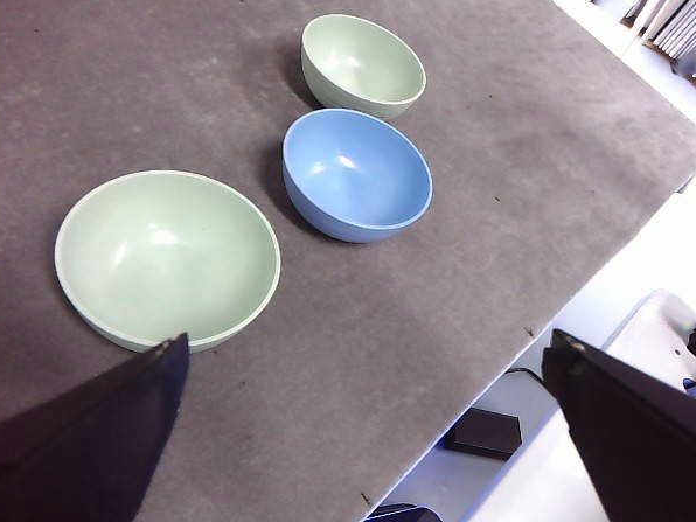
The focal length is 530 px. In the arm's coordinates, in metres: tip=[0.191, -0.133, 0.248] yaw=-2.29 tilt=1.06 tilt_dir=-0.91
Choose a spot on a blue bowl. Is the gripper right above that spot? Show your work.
Blue bowl: pixel (357, 173)
Going straight down, the gripper lands: below the image
Error right in the image ~ 0.069 m
Error up in the image ~ 0.317 m
Image right, in the arm's axes = (cos(yaw), sin(yaw)) = (cos(-2.29), sin(-2.29)) = (-0.659, -0.752)
Image up, in the arm's axes = (-sin(yaw), cos(yaw)) = (0.752, -0.659)
Move = error right * image right + error up * image up = 0.069 * (-0.659, -0.752) + 0.317 * (0.752, -0.659) = (0.193, -0.261) m
Goal = tip + move = (0.191, -0.133) + (0.193, -0.261) = (0.384, -0.394) m
Length of the move = sqrt(0.193**2 + (-0.261)**2) = 0.325 m
Lined up (within 0.02 m)? 0.325 >= 0.02, so no
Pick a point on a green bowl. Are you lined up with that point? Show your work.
Green bowl: pixel (167, 257)
Going straight down, the gripper lands: below the image
Error right in the image ~ -0.079 m
Error up in the image ~ 0.177 m
Image right, in the arm's axes = (cos(yaw), sin(yaw)) = (cos(-2.29), sin(-2.29)) = (-0.659, -0.752)
Image up, in the arm's axes = (-sin(yaw), cos(yaw)) = (0.752, -0.659)
Move = error right * image right + error up * image up = -0.079 * (-0.659, -0.752) + 0.177 * (0.752, -0.659) = (0.185, -0.057) m
Goal = tip + move = (0.191, -0.133) + (0.185, -0.057) = (0.376, -0.190) m
Length of the move = sqrt(0.185**2 + (-0.057)**2) = 0.194 m
Lined up (within 0.02 m)? 0.194 >= 0.02, so no
